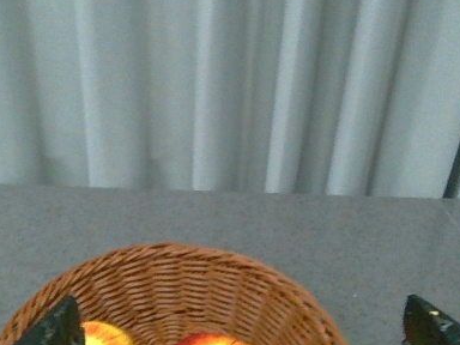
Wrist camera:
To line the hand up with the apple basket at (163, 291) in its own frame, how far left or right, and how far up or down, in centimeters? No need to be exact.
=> left: 3 centimeters, down: 21 centimeters
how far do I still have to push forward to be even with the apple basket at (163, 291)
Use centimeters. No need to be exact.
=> 24 centimeters
